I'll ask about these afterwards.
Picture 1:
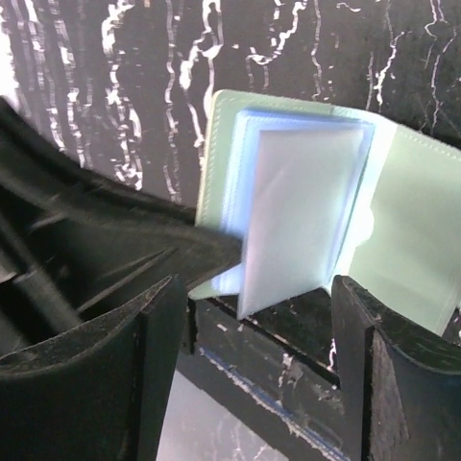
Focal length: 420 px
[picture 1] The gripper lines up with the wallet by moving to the right.
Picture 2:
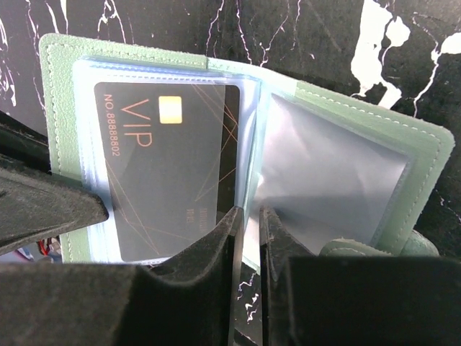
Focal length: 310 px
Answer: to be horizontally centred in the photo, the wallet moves left.
